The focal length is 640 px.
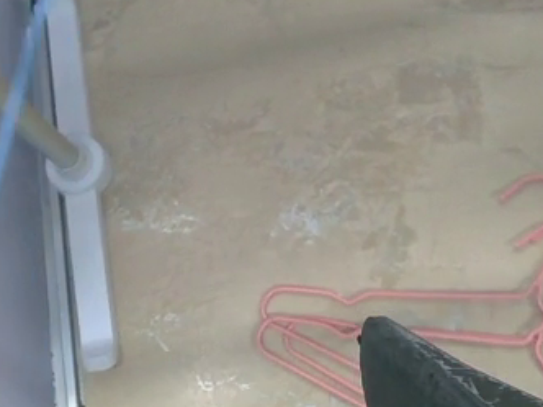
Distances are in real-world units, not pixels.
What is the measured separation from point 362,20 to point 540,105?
179mm

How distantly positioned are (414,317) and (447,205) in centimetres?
10.4

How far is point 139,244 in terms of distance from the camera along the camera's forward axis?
577 millimetres

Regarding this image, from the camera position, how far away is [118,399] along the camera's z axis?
54.2cm

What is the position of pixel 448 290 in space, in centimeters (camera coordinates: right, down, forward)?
(15.0, 7.4, 55.7)

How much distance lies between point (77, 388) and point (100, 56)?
32.3cm

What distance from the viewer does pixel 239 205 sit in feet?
1.913

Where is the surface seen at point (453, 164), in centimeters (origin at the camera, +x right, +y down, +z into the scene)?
(16.0, -3.4, 58.6)

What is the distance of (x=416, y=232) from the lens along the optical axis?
0.571m

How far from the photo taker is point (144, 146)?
1.973 feet

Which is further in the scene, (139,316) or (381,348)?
(139,316)

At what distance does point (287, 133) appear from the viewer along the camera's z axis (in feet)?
1.966

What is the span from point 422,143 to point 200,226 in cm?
21.4

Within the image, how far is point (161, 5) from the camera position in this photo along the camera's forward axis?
64.0cm

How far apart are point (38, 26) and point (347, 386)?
0.451 meters

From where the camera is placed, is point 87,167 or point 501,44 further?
point 501,44

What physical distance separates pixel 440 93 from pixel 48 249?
39.2 centimetres

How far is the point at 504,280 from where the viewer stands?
55.8 centimetres

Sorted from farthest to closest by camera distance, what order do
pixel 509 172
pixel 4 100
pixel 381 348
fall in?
pixel 509 172
pixel 4 100
pixel 381 348

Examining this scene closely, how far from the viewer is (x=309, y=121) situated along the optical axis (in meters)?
0.601

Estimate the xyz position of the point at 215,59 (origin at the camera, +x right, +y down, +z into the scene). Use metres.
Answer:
(-0.056, -0.139, 0.622)

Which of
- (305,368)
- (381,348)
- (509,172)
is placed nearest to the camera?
(381,348)

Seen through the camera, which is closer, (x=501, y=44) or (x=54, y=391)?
(x=54, y=391)
